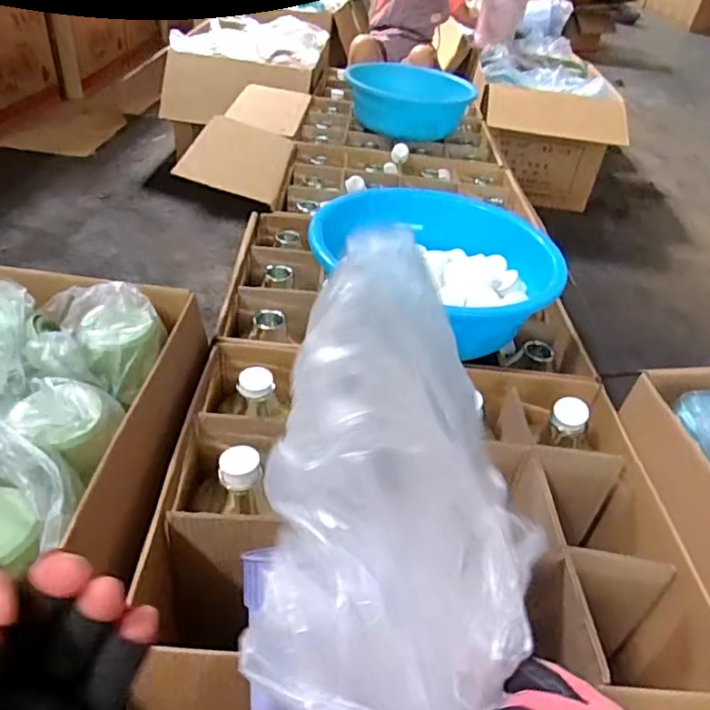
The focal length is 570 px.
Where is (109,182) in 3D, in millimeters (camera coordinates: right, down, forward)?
(-850, -596, 1991)

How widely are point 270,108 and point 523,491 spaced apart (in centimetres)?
141.1

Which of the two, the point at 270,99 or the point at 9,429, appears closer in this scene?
the point at 9,429

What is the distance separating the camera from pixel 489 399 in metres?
0.879

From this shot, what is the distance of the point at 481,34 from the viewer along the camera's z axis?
7.822 ft

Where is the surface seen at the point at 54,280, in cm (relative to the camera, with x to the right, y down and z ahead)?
(-41.7, -10.4, 79.7)

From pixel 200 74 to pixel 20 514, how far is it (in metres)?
1.740

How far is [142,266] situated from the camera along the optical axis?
163.1 centimetres

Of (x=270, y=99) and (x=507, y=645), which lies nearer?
(x=507, y=645)

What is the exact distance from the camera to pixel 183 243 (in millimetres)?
1799

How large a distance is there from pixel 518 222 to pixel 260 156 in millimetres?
666

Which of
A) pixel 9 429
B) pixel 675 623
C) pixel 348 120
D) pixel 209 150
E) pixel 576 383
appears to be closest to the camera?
pixel 9 429

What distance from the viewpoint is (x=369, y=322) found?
0.915 ft

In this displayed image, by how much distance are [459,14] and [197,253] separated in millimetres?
1715

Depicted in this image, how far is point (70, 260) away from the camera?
1.601 metres

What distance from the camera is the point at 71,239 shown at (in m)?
1.700

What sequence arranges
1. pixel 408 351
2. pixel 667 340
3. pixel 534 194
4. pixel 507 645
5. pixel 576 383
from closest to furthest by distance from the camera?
pixel 507 645
pixel 408 351
pixel 576 383
pixel 667 340
pixel 534 194

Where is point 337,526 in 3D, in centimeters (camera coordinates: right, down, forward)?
(-0.8, 8.1, 27.3)

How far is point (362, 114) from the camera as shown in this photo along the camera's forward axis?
1.672 m

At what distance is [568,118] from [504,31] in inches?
24.01

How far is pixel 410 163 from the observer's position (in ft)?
5.115

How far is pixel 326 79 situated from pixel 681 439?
1969 millimetres

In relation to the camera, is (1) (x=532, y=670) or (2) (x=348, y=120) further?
(2) (x=348, y=120)
